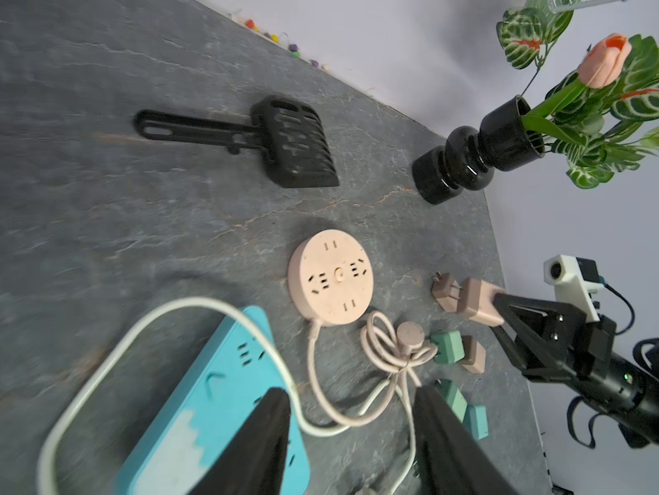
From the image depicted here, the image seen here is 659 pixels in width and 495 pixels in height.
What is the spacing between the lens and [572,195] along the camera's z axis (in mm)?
543

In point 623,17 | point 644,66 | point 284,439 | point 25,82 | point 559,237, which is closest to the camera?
point 284,439

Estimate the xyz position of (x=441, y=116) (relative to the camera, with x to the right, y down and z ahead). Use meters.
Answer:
(0.236, -0.257, 0.565)

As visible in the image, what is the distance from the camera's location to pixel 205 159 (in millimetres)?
287

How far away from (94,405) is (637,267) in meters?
0.77

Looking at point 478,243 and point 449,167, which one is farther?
point 478,243

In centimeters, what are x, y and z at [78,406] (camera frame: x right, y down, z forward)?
(-16.5, 9.8, 19.6)

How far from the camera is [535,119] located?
32.9cm

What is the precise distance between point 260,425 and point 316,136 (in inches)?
12.22

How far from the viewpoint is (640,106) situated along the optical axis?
263mm

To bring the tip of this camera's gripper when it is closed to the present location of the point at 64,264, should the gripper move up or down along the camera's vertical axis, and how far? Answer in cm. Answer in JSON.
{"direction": "up", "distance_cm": 3.8}

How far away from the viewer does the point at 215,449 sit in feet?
0.65

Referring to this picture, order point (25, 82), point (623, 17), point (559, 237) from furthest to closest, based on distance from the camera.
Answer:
point (559, 237) → point (623, 17) → point (25, 82)

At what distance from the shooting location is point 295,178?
30.7cm

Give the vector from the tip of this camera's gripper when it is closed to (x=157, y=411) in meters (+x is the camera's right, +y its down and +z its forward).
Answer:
(-0.135, 0.067, 0.124)

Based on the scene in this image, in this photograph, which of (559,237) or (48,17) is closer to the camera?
(48,17)

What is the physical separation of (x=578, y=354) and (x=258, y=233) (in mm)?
335

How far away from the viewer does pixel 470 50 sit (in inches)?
17.24

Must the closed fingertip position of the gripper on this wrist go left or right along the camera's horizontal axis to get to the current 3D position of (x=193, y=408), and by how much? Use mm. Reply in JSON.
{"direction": "left", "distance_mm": 98}

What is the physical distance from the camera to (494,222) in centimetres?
65.0

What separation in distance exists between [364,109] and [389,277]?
0.26m

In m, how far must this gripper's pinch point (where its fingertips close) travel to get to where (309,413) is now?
0.22

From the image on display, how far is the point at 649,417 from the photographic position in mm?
238

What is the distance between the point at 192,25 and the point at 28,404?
1.141 feet

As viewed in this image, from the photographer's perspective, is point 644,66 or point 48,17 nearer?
point 48,17

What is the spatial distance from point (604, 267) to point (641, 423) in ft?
1.21

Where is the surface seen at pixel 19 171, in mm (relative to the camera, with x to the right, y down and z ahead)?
(-219, -51, 210)
